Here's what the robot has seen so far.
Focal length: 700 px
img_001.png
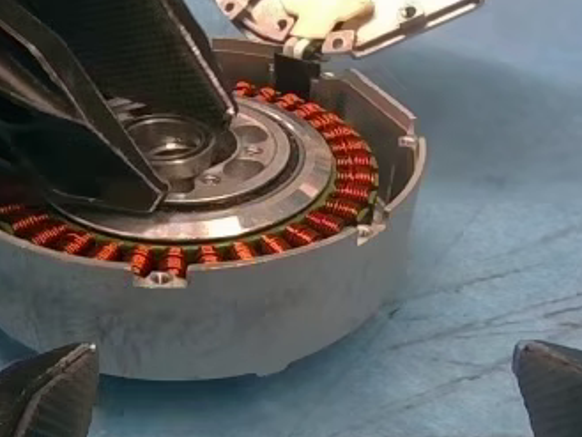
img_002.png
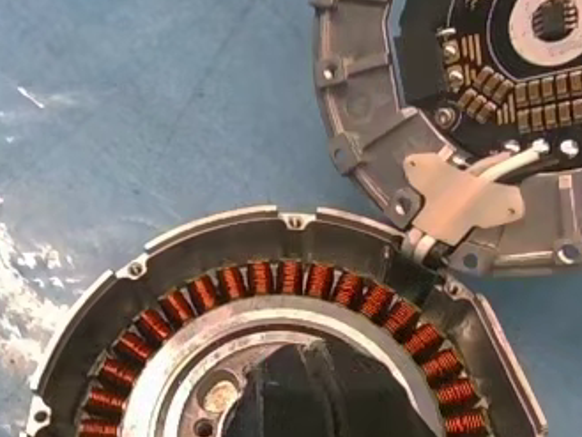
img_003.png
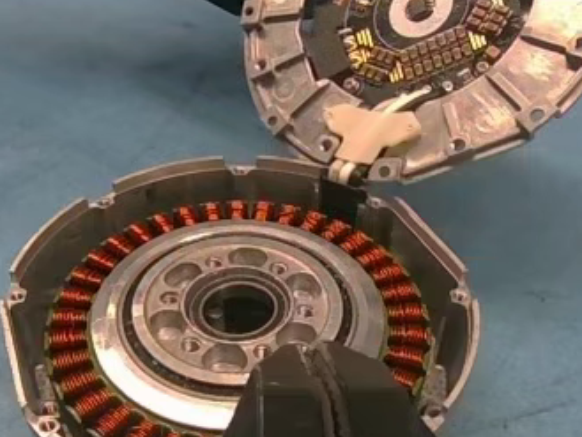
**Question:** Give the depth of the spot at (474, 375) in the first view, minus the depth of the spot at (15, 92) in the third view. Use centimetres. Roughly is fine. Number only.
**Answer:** -13

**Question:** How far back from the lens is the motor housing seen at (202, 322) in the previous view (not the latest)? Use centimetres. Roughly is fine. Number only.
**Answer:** 14

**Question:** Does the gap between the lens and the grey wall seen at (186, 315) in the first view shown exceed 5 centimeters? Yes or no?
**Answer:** yes

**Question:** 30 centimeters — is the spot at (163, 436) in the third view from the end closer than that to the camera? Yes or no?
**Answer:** yes

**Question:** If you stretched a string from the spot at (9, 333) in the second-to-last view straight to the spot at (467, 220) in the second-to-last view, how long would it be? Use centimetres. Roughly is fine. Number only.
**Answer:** 11

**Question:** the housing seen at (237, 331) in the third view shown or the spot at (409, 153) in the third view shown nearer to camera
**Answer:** housing seen at (237, 331) in the third view shown

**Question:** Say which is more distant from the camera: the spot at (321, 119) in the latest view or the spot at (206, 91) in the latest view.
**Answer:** spot at (206, 91) in the latest view

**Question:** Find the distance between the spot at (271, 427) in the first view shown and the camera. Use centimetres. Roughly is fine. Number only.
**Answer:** 13

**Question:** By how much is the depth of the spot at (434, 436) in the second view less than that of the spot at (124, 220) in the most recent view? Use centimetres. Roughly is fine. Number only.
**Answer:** 9

